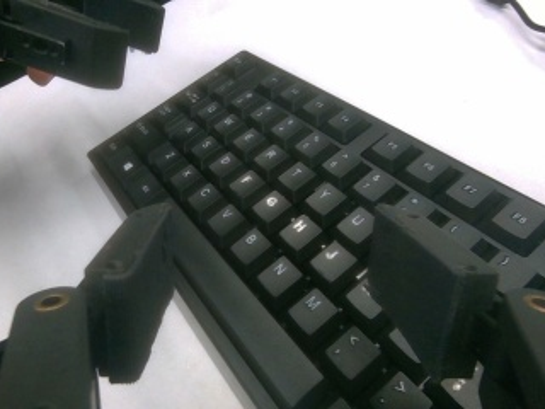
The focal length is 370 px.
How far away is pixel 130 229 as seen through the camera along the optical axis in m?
0.081

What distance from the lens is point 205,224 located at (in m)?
0.170

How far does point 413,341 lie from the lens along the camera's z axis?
0.274ft

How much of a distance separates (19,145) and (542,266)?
1.040 ft

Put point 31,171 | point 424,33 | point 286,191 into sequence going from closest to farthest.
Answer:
1. point 286,191
2. point 31,171
3. point 424,33

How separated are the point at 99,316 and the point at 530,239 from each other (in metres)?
0.143

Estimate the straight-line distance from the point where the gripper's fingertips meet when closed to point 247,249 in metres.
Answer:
0.045

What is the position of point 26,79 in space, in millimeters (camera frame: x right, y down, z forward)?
(-230, -117, 324)

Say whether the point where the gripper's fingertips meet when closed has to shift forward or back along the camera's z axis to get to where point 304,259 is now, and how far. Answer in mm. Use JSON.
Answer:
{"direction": "forward", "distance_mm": 38}

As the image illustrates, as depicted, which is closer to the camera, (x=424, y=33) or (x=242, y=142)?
(x=242, y=142)

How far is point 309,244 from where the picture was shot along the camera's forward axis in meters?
0.152

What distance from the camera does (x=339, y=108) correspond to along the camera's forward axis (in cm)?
19.8

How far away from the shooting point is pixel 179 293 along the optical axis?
0.509ft

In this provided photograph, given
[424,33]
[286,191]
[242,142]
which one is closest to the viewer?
[286,191]

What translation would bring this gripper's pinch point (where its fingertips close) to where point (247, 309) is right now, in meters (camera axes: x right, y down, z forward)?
(-0.008, 0.033, 0.028)

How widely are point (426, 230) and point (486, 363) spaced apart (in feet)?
0.091

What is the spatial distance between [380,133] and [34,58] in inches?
6.01

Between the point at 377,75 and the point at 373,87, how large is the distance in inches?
0.49

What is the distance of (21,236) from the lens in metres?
0.207

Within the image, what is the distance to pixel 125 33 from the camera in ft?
0.440

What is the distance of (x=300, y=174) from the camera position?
17.3 centimetres

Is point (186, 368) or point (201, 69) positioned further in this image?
point (201, 69)

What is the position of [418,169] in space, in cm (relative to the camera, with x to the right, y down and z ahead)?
(6.1, -1.5, 16.4)

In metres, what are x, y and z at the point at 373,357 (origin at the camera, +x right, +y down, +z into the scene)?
(0.032, 0.049, 0.122)

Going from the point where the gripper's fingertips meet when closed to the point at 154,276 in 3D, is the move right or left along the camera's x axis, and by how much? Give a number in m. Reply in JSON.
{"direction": "left", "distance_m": 0.024}

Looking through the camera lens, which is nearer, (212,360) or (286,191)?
(212,360)

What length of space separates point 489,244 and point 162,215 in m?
0.117
